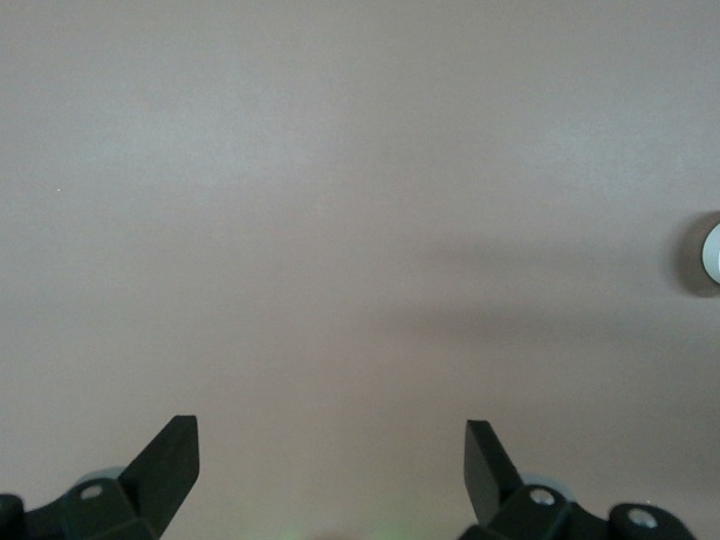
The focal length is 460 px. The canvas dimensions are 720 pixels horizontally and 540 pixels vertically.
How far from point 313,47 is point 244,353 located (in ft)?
1.36

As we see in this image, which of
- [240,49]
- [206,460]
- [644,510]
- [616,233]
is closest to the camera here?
[644,510]

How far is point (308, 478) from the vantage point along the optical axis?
66.1 cm

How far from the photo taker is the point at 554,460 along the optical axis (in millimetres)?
654

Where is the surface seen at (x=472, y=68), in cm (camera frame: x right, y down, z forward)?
(14.3, -25.6, 57.6)

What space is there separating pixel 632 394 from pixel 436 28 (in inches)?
22.35

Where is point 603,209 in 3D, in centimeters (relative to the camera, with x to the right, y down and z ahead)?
(32.6, -8.2, 60.5)

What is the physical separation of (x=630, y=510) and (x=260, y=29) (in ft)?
2.01

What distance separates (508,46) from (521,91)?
0.192 ft

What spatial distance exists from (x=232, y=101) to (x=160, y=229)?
19.2 centimetres

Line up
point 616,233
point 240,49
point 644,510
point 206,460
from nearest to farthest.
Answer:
point 644,510
point 240,49
point 616,233
point 206,460

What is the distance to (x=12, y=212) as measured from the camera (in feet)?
1.96

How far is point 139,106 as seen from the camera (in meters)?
0.58

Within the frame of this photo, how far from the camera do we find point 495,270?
61.6cm

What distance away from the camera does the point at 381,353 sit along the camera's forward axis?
632 millimetres

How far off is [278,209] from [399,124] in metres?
0.19

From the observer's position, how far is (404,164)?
59.5 cm

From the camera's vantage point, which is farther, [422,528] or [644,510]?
[422,528]

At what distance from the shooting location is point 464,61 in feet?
1.89

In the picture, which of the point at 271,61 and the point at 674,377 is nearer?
the point at 271,61

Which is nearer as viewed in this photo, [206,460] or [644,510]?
[644,510]

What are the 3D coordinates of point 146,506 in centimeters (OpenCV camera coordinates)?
(-5.6, 6.2, 11.8)

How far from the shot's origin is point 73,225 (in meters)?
0.60
